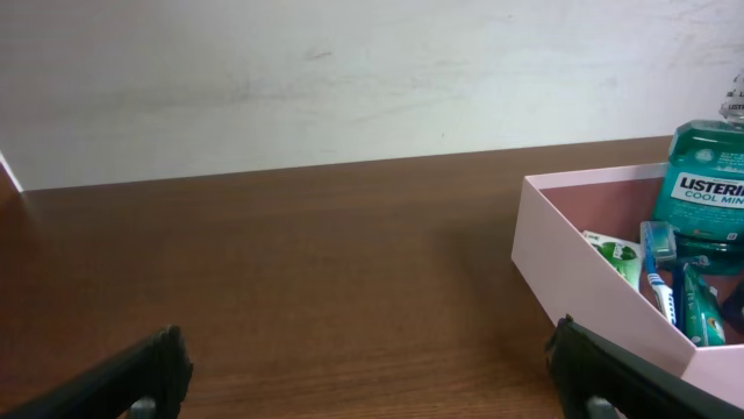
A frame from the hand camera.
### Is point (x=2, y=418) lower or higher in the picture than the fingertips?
Lower.

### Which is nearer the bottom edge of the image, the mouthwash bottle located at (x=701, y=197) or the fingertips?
The fingertips.

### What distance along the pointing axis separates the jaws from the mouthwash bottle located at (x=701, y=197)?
22.4 centimeters.

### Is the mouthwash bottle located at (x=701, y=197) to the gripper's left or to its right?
Right.

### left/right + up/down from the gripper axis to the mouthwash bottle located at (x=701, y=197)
28.3 centimeters right, then 5.9 centimeters down.

